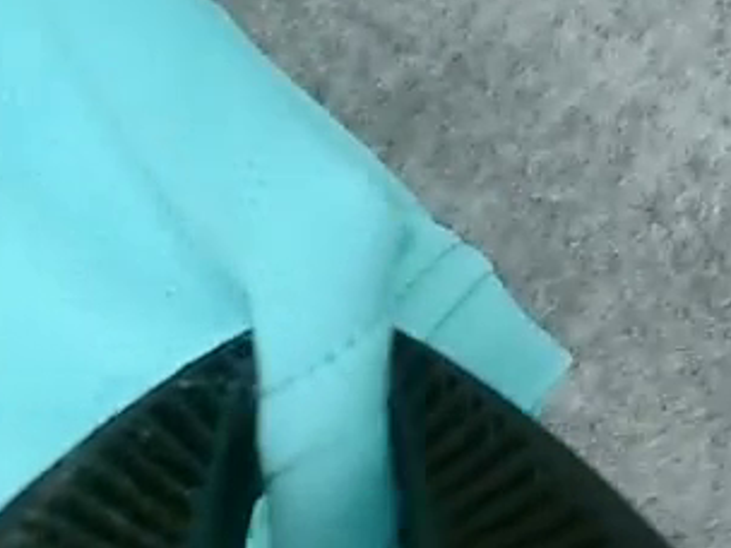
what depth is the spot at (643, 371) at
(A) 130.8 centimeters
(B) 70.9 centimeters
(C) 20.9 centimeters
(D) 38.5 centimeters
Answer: (C)
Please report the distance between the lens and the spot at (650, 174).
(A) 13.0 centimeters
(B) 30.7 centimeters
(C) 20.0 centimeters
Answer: (C)
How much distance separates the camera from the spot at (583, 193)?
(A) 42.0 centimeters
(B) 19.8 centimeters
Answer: (B)
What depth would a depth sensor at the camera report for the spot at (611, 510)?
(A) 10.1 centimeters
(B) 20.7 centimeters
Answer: (A)
